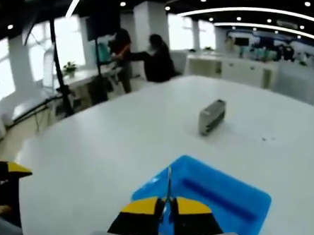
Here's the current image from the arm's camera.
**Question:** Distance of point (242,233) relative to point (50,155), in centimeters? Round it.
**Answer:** About 51 centimeters.

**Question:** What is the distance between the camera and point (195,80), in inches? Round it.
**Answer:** About 38 inches.

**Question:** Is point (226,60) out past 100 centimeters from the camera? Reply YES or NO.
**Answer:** YES.

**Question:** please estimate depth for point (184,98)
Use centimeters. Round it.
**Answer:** About 66 centimeters.

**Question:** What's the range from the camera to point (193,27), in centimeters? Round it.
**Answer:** About 483 centimeters.

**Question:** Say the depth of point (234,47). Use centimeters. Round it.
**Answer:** About 411 centimeters.

